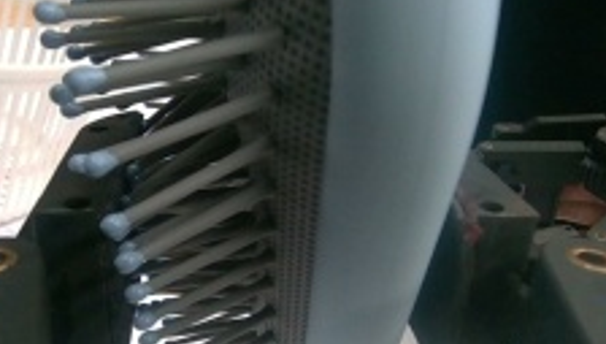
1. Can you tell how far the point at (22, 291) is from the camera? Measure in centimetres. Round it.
Roughly 7 cm
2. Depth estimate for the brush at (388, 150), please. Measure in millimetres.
Roughly 66 mm
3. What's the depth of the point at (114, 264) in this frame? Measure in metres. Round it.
Roughly 0.08 m
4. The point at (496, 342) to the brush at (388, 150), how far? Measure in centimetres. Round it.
Roughly 4 cm
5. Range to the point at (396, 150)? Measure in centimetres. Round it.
Roughly 7 cm
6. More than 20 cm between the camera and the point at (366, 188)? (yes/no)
No
